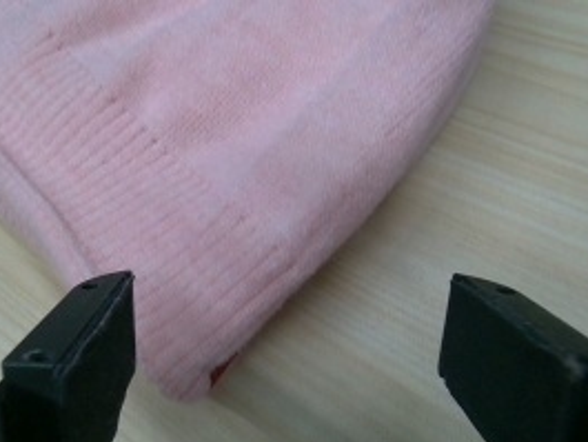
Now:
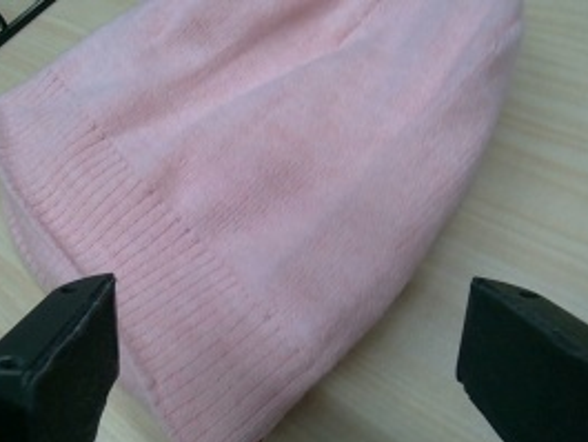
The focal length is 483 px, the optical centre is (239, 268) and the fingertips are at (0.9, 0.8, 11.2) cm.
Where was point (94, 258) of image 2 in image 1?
[50, 173]
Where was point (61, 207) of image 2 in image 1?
[13, 121]
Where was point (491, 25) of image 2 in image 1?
out of view
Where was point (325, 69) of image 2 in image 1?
out of view
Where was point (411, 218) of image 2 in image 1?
[402, 103]
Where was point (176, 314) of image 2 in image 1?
[140, 224]
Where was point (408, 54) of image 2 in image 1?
out of view
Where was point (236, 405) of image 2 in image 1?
[206, 312]
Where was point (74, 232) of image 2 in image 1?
[28, 146]
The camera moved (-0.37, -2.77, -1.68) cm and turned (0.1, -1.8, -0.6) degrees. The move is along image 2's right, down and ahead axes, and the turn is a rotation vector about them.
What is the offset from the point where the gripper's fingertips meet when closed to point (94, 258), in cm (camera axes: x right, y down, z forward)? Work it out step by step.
Same point in image 1: (50, 173)
Lens distortion: small
With the camera's turn undone = (50, 173) rotated by (-0.1, 1.8, 0.6) degrees = (68, 173)
Disparity in y = 173 − 258 = -85 px
Pixels from centre = 173 − 268 = -95 px
Depth = (focal length × move down − pixels from centre × move ahead) / disparity = (483 × (-2.77) − (-95) × (-1.68)) / (-85) = (-1337.91 − 159.6) / (-85) = -1497.51 / (-85) = 17.6 cm
Right of the camera = (x − centre x) × depth / focal length = (94 − 239) × 17.6 / 483 = -5.3 cm
Down from the camera = (y − centre y) × depth / focal length = (258 − 268) × 17.6 / 483 = -0.4 cm
Offset = (right, down, depth) − fingertips = (-5.3, -0.4, 17.6) − (0.9, 0.8, 11.2) = (-6.2, -1.2, 6.4) cm
Between the fingers? no
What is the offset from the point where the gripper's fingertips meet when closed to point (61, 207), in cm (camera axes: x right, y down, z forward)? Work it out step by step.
Same point in image 1: (13, 121)
Lens distortion: small
With the camera's turn undone = (13, 121) rotated by (-0.1, 1.8, 0.6) degrees = (33, 122)
Disparity in y = 122 − 207 = -85 px
Pixels from centre = 122 − 268 = -146 px
Depth = (focal length × move down − pixels from centre × move ahead) / disparity = (483 × (-2.77) − (-146) × (-1.68)) / (-85) = (-1337.91 − 245.28) / (-85) = -1583.19 / (-85) = 18.6 cm
Right of the camera = (x − centre x) × depth / focal length = (61 − 239) × 18.6 / 483 = -6.9 cm
Down from the camera = (y − centre y) × depth / focal length = (207 − 268) × 18.6 / 483 = -2.3 cm
Offset = (right, down, depth) − fingertips = (-6.9, -2.3, 18.6) − (0.9, 0.8, 11.2) = (-7.8, -3.1, 7.4) cm
Between the fingers? no
